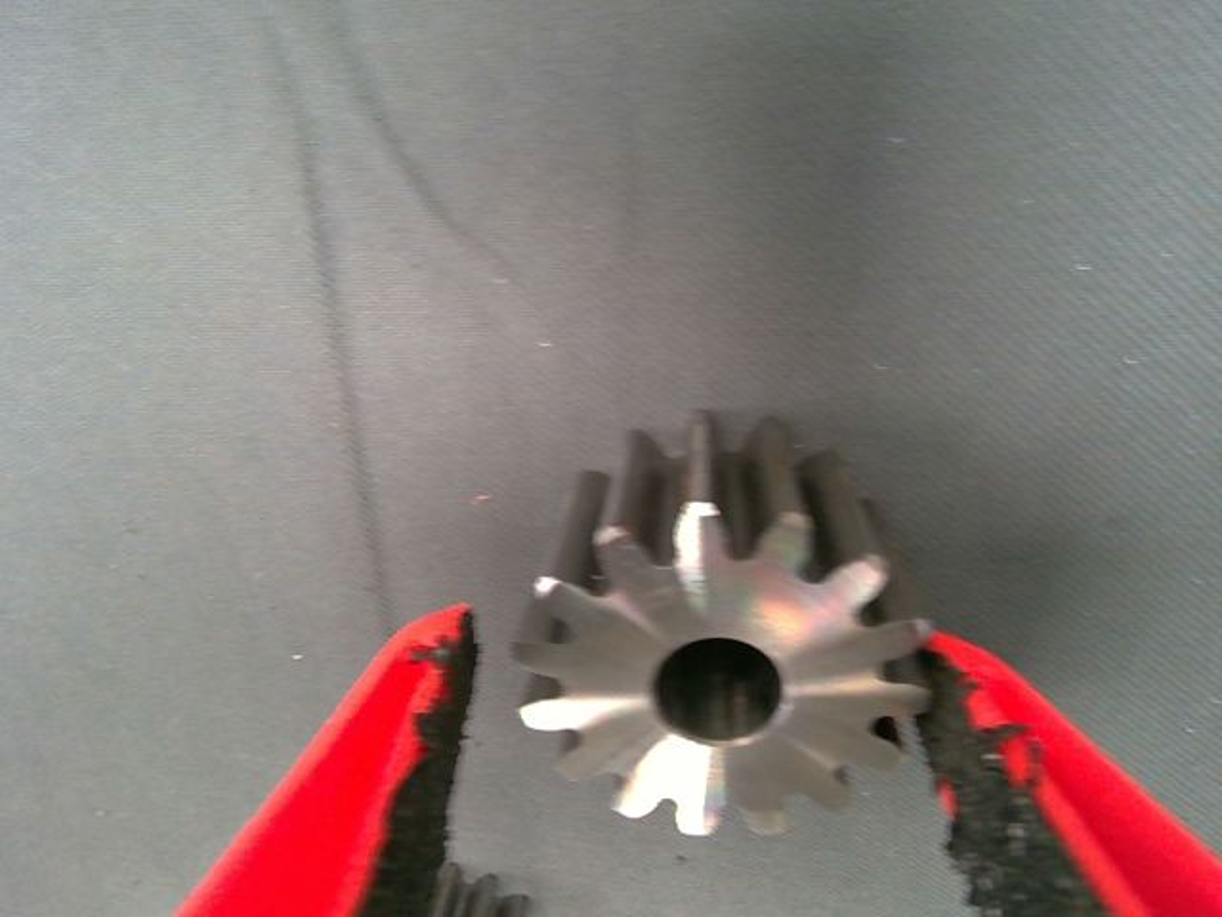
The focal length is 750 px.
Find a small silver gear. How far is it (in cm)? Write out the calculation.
Position in the image: (722, 686)
Endpoints: (526, 667), (881, 667)
Size in pixels = 881 - 526 = 355 px
Real size: about 4.0 cm
Depth = focal length * real size / size in pixels = 750 * 4.0 / 355 = 8.5 cm
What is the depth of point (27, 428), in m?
0.12
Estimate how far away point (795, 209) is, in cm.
9.3
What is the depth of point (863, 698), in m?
0.08
